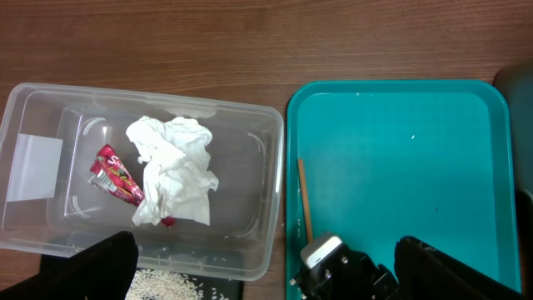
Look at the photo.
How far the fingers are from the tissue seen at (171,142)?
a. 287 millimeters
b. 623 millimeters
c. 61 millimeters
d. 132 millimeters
a
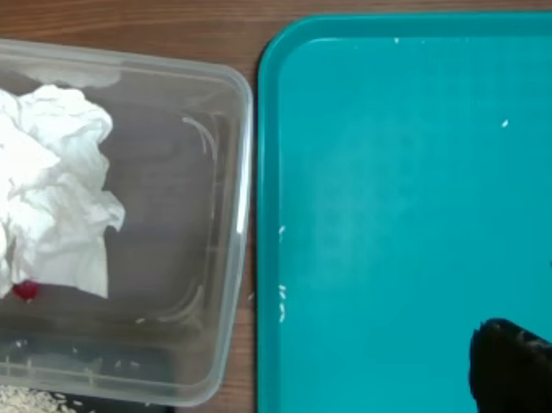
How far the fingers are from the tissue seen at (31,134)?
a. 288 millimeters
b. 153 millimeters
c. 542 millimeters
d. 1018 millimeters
a
